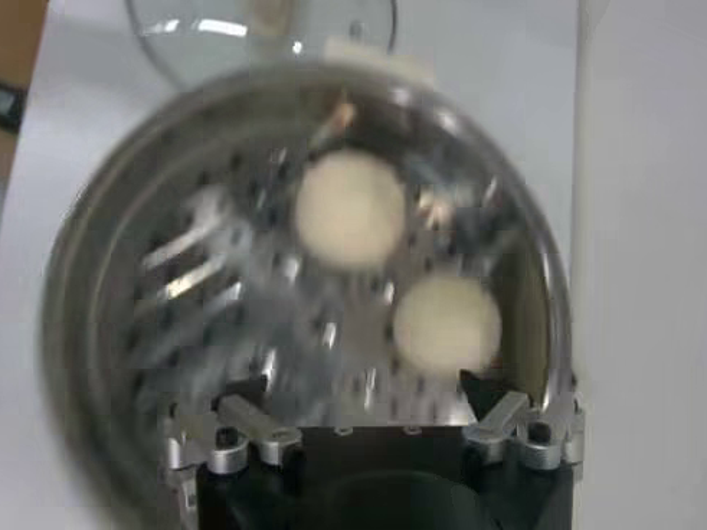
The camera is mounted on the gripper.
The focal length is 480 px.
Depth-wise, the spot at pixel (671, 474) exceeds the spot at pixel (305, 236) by 0.154 m.
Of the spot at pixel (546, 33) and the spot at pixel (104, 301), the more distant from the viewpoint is the spot at pixel (546, 33).
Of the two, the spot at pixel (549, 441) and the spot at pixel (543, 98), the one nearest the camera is the spot at pixel (549, 441).
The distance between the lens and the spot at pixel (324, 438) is 0.156 m.
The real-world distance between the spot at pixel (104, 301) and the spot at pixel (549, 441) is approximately 0.259 m.
